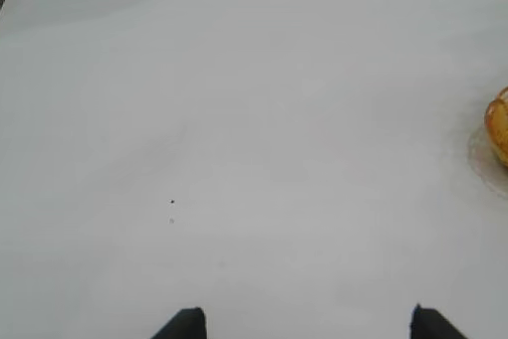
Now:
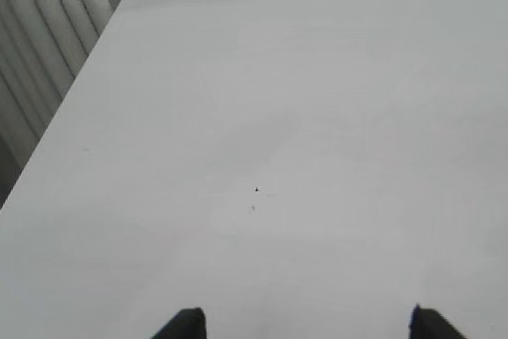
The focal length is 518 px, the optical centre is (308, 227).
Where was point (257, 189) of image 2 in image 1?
[172, 202]
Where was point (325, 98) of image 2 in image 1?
[226, 98]
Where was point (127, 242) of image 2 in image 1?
[39, 281]
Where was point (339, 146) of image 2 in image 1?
[248, 144]
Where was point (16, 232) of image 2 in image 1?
out of view
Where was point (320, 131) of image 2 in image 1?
[227, 132]
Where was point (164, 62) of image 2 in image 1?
[50, 86]
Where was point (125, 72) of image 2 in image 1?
[9, 102]
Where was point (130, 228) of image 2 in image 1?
[40, 265]
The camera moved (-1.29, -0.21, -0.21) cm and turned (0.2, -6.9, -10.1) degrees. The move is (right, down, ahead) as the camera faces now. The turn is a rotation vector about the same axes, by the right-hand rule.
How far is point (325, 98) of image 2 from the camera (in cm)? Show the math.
In image 1: (226, 98)
Lens distortion: small
With the camera's turn undone = (226, 98) rotated by (-0.2, 6.9, 10.1) degrees = (312, 94)
Disparity in x = 312 − 325 = -13 px
Pixels from centre = 312 − 308 = 4 px
Depth = (focal length × move right − pixels from centre × move ahead) ÷ disparity = (518 × (-1.29) − 4 × (-0.21)) ÷ (-13) = (-668.22 − (-0.84)) ÷ (-13) = -667.38 ÷ (-13) = 51.3 cm
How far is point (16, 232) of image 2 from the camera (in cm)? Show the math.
In image 1: out of view, so can't triangulate
Estimated depth ≈ 42.7 cm
